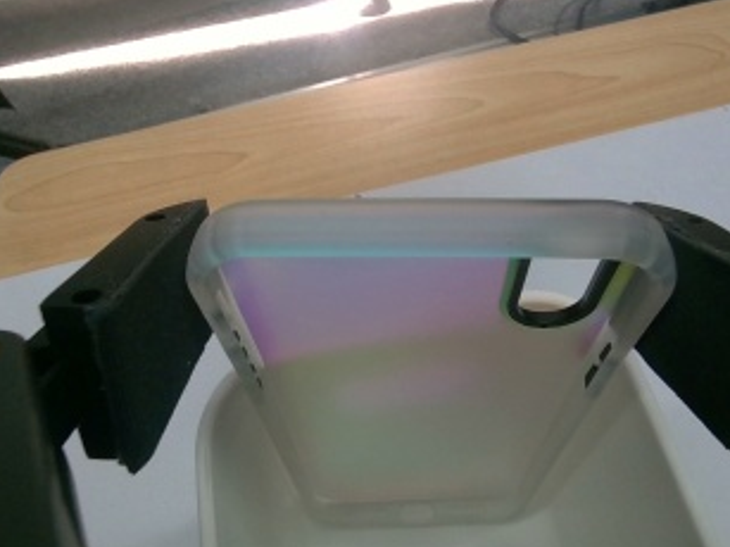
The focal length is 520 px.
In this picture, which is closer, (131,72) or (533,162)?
(533,162)

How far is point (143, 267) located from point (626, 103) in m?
0.304

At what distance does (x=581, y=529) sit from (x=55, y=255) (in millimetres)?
276

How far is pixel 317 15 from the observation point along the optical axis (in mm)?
1351

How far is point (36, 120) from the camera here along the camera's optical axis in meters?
1.237

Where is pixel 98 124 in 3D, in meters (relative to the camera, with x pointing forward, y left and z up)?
(1.219, 0.618, 0.346)

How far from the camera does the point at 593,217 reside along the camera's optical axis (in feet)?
0.254

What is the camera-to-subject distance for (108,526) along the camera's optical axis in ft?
0.626

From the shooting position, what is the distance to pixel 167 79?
4.181 ft

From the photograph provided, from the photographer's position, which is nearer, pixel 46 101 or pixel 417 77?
pixel 417 77

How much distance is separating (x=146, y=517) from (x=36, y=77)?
4.780 feet

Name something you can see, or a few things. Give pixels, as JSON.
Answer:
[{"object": "frosted phone case", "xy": [414, 384]}, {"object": "tray", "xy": [236, 464]}]

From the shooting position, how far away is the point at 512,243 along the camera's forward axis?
0.076 metres

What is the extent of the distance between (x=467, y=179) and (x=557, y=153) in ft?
0.162

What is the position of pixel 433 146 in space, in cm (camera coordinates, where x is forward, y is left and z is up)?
(29.2, -3.9, 7.2)

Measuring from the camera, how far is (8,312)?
23.5 cm

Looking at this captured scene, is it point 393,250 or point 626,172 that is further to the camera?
point 626,172

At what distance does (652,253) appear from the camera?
0.079 metres
